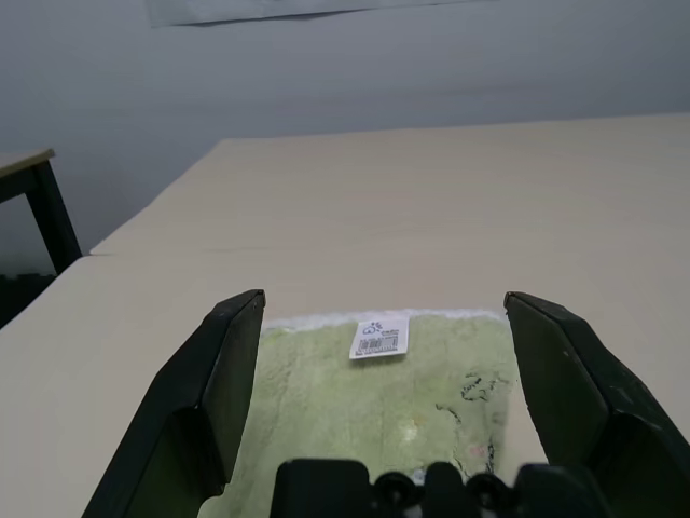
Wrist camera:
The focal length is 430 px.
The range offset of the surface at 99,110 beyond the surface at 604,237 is sixty-six centimetres.
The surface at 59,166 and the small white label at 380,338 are one hundred twenty-six centimetres apart.
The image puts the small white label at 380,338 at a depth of twenty centimetres.
